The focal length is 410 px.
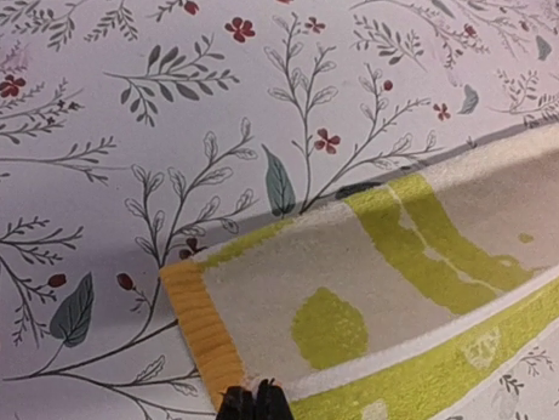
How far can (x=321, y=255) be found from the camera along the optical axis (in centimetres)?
18.8

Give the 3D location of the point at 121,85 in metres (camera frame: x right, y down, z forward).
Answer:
(-0.078, -0.062, 0.188)

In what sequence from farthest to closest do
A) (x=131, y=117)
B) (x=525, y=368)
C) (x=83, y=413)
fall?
(x=525, y=368) > (x=131, y=117) > (x=83, y=413)

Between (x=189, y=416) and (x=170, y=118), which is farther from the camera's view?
(x=170, y=118)

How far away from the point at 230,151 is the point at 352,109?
0.07 metres

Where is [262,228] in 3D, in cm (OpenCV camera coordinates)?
(-0.8, 0.9, 18.8)

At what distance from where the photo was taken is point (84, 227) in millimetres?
169

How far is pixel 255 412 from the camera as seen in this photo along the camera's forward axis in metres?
0.09

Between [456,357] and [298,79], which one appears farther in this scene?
[298,79]

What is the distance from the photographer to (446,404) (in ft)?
0.62

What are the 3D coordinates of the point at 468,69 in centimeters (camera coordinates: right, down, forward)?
(13.0, -9.4, 25.2)

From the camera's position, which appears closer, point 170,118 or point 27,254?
point 27,254

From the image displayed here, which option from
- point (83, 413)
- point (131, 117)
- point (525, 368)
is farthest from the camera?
point (525, 368)

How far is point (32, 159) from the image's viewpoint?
16.9 cm

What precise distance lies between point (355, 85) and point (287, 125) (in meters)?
0.05

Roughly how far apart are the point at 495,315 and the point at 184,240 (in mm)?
164

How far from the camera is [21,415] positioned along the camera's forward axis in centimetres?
14.1

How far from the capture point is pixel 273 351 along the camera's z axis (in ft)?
0.53

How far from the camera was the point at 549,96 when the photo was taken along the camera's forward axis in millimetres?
273

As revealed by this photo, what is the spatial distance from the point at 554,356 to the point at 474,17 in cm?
24.8

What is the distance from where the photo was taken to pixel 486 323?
19.6 centimetres

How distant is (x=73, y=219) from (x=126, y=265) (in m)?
0.03

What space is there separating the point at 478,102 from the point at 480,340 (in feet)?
0.49
